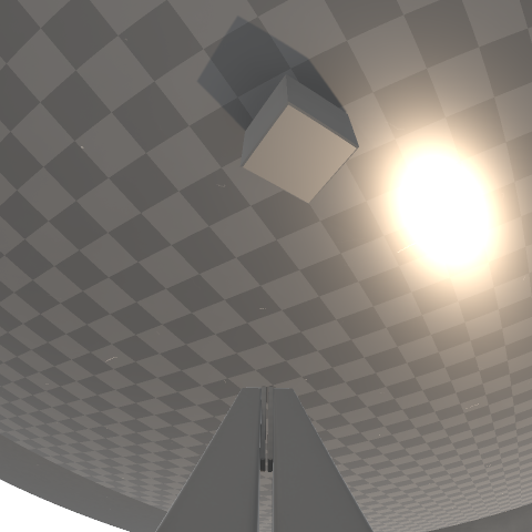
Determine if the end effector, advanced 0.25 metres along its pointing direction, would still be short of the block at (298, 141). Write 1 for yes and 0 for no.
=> 0
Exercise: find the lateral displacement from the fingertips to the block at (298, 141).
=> Around 0.016 metres to the right.
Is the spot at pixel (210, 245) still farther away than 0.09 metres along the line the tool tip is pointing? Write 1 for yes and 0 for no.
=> 1
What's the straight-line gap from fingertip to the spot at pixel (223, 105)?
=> Estimated at 0.198 metres.
